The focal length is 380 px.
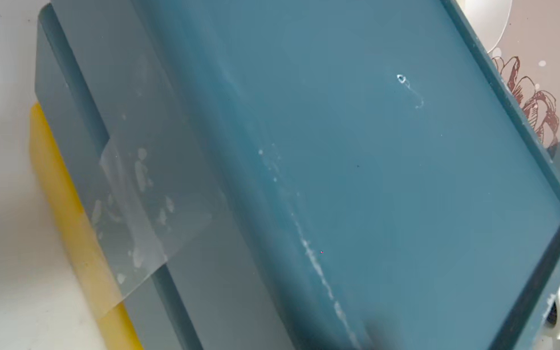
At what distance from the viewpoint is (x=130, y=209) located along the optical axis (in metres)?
0.160

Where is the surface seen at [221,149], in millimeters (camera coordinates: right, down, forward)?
(-14, -6, 100)

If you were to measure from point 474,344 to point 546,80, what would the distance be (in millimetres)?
689

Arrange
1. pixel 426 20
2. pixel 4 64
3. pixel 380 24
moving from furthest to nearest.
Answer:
pixel 4 64
pixel 426 20
pixel 380 24

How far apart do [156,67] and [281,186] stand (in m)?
0.049

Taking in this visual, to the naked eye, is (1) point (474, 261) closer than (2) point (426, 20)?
Yes

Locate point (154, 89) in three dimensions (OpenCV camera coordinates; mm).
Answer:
(-36, -24, 117)

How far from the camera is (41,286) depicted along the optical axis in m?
0.263

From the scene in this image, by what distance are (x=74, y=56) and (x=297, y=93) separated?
0.380 ft

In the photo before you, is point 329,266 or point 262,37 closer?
point 329,266

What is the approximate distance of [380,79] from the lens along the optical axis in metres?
0.151

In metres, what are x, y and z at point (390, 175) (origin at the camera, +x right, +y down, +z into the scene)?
(0.040, 0.000, 0.133)

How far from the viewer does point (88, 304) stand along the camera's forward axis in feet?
0.887

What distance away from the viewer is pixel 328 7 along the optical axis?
15.2 cm

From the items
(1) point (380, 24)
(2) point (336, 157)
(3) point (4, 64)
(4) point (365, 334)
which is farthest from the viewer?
(3) point (4, 64)

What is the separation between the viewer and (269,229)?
94 mm

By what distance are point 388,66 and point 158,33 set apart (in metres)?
0.094

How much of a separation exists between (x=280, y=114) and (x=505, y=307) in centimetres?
10.6

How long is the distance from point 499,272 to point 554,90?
0.649 metres

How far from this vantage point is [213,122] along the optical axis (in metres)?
0.101

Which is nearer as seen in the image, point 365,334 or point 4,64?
point 365,334

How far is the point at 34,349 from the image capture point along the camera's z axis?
0.819 feet

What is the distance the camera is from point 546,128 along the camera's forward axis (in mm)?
642
